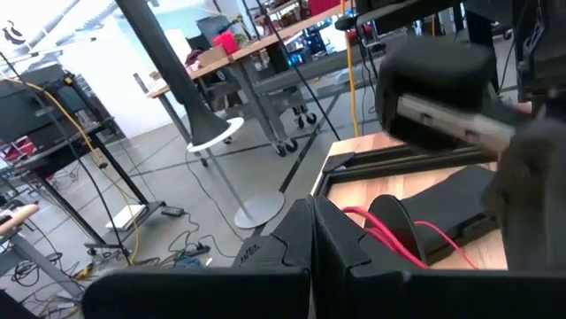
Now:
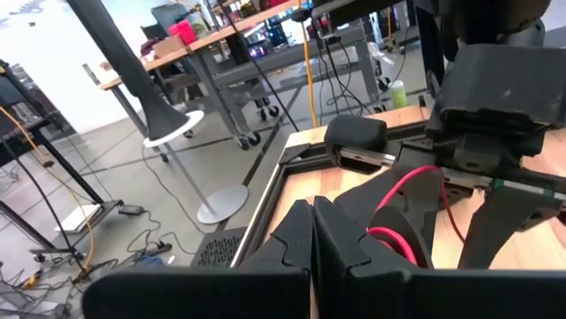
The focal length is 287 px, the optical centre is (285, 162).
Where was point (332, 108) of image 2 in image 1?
[375, 116]
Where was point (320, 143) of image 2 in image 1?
[365, 152]
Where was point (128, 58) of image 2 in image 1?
[176, 67]
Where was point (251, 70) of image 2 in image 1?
[291, 78]
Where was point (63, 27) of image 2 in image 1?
[119, 41]
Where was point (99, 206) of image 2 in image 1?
[144, 206]
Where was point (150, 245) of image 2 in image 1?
[190, 246]
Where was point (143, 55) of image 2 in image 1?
[189, 65]
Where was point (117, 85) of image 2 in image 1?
[164, 93]
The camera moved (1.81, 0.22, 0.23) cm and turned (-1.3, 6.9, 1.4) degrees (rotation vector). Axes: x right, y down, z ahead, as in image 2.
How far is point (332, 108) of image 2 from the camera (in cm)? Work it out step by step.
Match in image 1: (375, 116)
Lens distortion: small
Corrected for the turn = (375, 116) rotated by (1.3, -6.9, -1.4) degrees = (337, 109)
Disparity in x = 337 - 332 = 5 px, too small to triangulate
Depth ≈ 246.6 cm
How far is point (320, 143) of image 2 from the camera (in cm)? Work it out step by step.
Match in image 1: (365, 152)
Lens distortion: small
Corrected for the turn = (365, 152) rotated by (1.3, -6.9, -1.4) degrees = (329, 144)
Disparity in x = 329 - 320 = 9 px, too small to triangulate
Depth ≈ 60.2 cm
